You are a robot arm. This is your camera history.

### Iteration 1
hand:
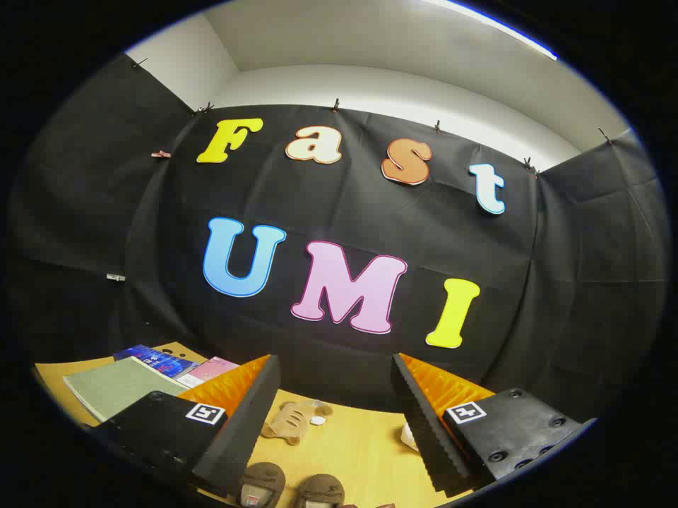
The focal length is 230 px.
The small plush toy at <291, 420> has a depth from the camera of 43 centimetres.
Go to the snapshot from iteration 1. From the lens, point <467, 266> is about 79 centimetres away.

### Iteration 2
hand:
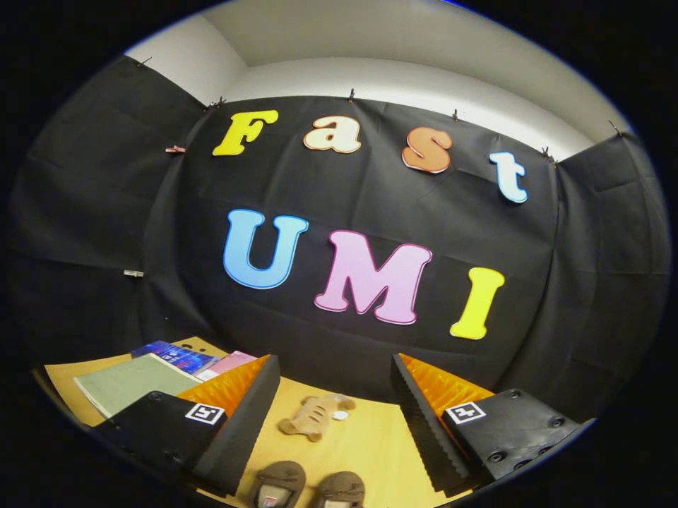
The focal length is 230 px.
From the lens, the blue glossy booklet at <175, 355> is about 54 centimetres away.
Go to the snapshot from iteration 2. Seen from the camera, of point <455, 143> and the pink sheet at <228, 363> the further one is point <455, 143>.

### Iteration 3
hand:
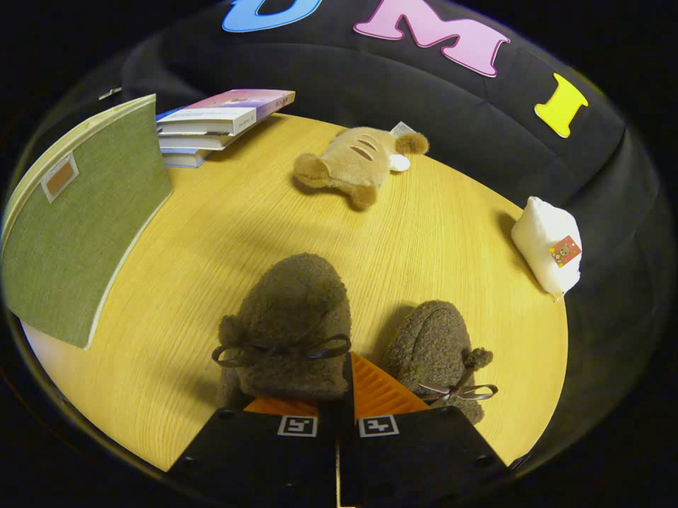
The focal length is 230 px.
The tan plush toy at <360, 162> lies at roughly 28 centimetres from the camera.
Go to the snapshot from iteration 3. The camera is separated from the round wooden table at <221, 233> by 24 centimetres.
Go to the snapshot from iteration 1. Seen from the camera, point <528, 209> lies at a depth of 79 centimetres.
